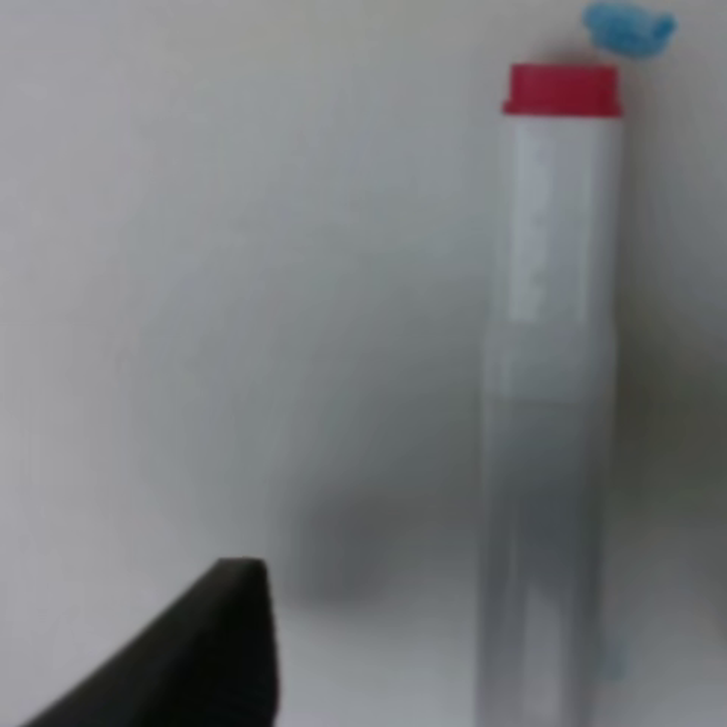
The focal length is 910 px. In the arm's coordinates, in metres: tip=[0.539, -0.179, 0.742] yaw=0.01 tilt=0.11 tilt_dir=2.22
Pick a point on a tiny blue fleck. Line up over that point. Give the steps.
Tiny blue fleck: pixel (629, 24)
Going straight down, the gripper lands at: (520, 579)
Gap right in the image ≈ 0.013 m
Gap up in the image ≈ 0.072 m
Image right, in the arm's axes = (cos(yaw), sin(yaw)) = (cos(0.01), sin(0.01)) = (1.000, 0.010)
Image up, in the arm's axes = (-sin(yaw), cos(yaw)) = (-0.010, 1.000)
Move = gap right * image right + gap up * image up = 0.013 * (1.000, 0.010) + 0.072 * (-0.010, 1.000) = (0.012, 0.072) m
Goal = tip + move = (0.539, -0.179) + (0.012, 0.072) = (0.551, -0.107) m
Distance to move = sqrt(0.012^2 + 0.072^2) = 0.073 m
Lined up to begin with (within 0.02 m)? 0.073 >= 0.02, so no
